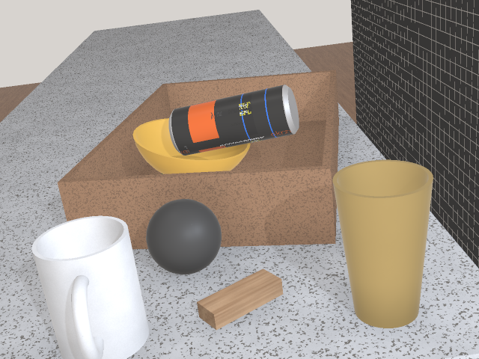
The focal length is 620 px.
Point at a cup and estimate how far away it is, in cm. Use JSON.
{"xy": [385, 237], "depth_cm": 41.1}
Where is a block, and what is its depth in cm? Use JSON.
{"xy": [239, 298], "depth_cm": 47.9}
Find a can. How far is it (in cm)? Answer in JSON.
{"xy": [234, 120], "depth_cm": 64.1}
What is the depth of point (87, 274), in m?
0.416
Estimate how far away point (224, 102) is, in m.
0.652
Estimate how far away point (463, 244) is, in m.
1.453
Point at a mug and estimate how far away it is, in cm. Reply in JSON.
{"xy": [100, 283], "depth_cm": 42.2}
